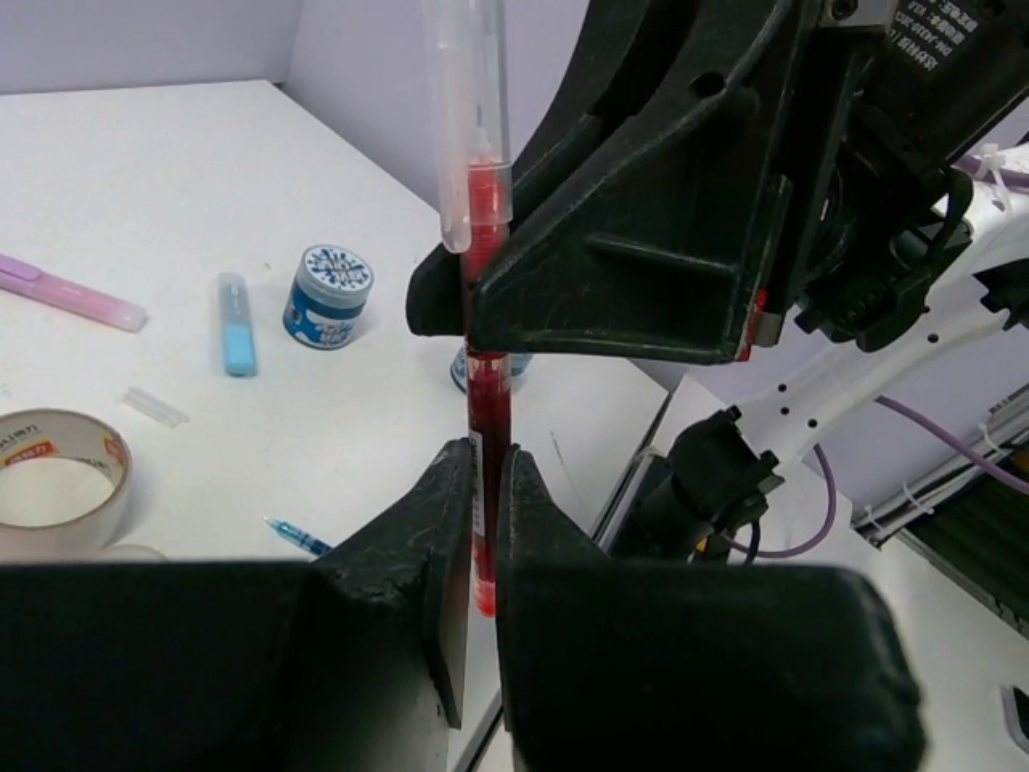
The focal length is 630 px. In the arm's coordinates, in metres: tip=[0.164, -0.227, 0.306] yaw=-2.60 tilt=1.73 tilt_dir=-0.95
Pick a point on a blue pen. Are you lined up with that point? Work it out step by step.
Blue pen: at (298, 537)
Going straight down, the gripper lands at: (488, 462)
Error right in the image: about -0.015 m
Error up in the image: about 0.161 m (as if seen from straight overhead; perspective puts the point's pixel below the landing spot)
Image right, in the arm's axes = (cos(yaw), sin(yaw)) = (cos(-2.60), sin(-2.60)) = (-0.857, -0.516)
Image up, in the arm's axes = (-sin(yaw), cos(yaw)) = (0.516, -0.857)
Move = error right * image right + error up * image up = -0.015 * (-0.857, -0.516) + 0.161 * (0.516, -0.857) = (0.096, -0.130) m
Goal = tip + move = (0.164, -0.227) + (0.096, -0.130) = (0.260, -0.357) m
Length of the move = sqrt(0.096^2 + (-0.130)^2) = 0.162 m
Lined up (within 0.02 m)? 0.162 >= 0.02, so no
